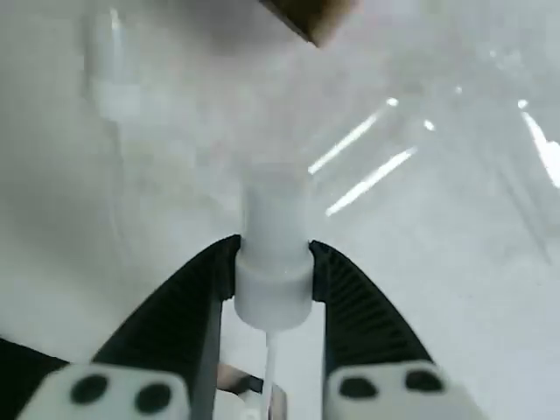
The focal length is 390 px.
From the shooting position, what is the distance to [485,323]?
238 millimetres

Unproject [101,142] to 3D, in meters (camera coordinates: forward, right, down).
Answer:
(0.189, -0.088, -0.033)

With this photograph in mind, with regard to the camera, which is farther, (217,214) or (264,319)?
(217,214)

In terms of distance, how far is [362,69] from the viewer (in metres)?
0.175

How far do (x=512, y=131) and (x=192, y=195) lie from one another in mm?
160

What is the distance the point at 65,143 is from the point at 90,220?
0.043 metres

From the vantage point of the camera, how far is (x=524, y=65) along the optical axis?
176 millimetres

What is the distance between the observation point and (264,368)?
0.861ft

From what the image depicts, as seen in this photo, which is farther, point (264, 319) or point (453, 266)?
point (453, 266)

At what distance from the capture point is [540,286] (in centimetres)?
22.9

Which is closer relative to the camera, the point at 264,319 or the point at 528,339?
the point at 264,319

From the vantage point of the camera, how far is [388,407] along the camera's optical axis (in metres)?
0.069

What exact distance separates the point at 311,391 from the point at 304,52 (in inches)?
8.42

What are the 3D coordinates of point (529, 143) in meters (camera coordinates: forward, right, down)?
(0.192, 0.118, -0.032)

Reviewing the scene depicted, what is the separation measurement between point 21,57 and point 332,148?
144mm

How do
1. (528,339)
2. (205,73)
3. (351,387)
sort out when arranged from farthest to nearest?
(528,339) → (205,73) → (351,387)

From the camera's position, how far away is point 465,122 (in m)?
0.186

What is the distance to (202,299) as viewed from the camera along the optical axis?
4.14 inches

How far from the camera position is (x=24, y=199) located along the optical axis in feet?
0.673

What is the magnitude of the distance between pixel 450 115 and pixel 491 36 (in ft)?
0.117

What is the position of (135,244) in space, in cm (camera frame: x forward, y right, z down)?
(21.7, -8.3, 1.9)

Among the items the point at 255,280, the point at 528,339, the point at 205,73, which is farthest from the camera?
the point at 528,339

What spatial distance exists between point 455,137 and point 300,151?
74 millimetres
